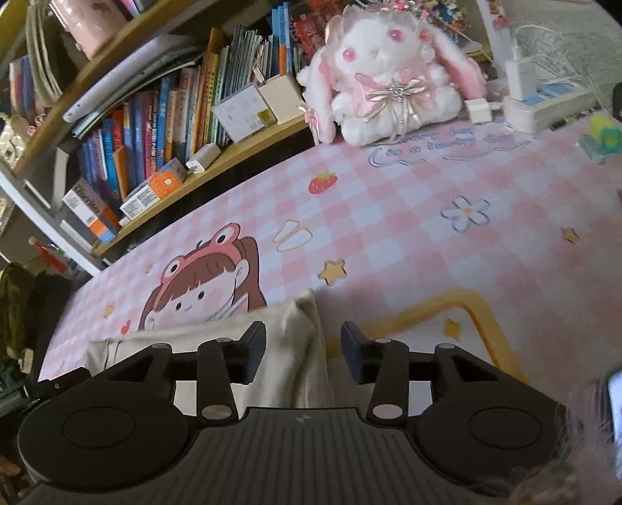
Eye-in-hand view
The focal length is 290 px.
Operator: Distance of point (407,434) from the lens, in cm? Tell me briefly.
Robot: Somewhere near 4.7 cm.
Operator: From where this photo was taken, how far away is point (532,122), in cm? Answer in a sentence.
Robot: It's about 21.0 cm away.
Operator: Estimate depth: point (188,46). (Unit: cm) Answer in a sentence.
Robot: Its depth is about 34.5 cm.
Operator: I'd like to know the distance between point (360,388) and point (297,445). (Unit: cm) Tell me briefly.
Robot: Approximately 13.3 cm.
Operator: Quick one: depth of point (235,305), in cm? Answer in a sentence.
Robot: It's 26.7 cm away.
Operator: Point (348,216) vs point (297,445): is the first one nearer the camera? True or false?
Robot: False.
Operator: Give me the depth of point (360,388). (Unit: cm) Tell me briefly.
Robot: Approximately 16.5 cm.
